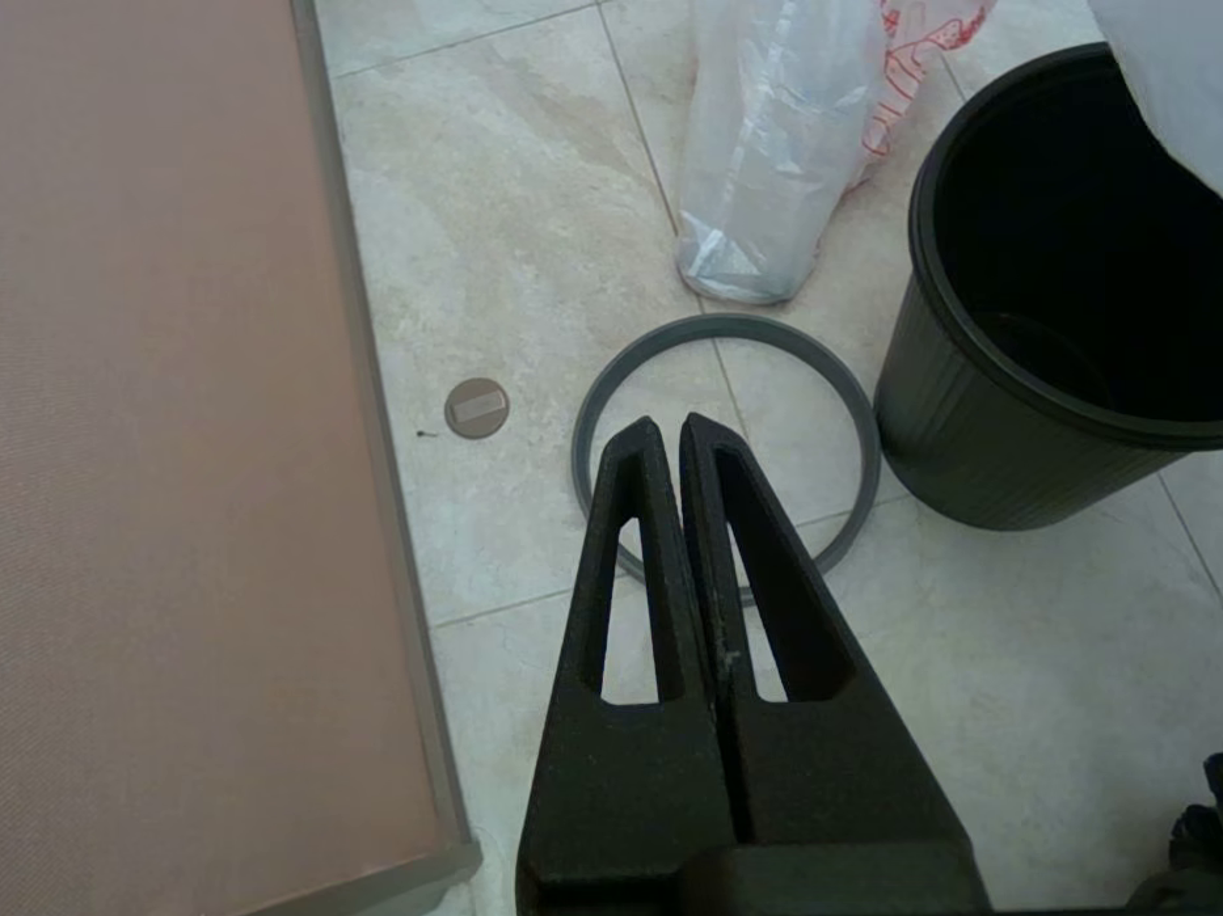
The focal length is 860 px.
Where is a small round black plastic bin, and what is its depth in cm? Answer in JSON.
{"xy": [1129, 336], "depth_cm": 71.1}
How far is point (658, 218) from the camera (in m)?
0.891
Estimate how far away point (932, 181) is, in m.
0.522
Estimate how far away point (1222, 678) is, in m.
0.688
